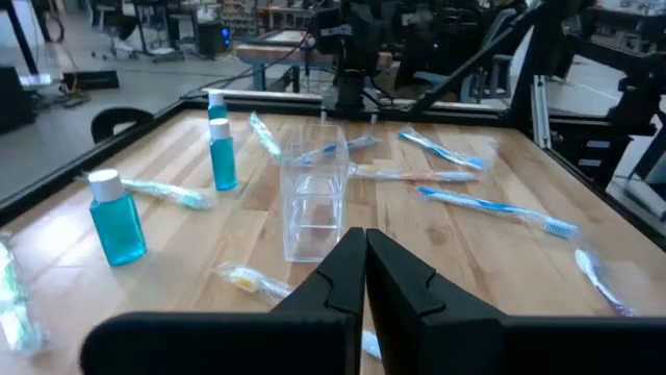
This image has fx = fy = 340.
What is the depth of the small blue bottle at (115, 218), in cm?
32.2
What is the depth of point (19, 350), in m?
0.238
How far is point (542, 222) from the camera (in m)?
0.395
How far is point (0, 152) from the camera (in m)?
2.404
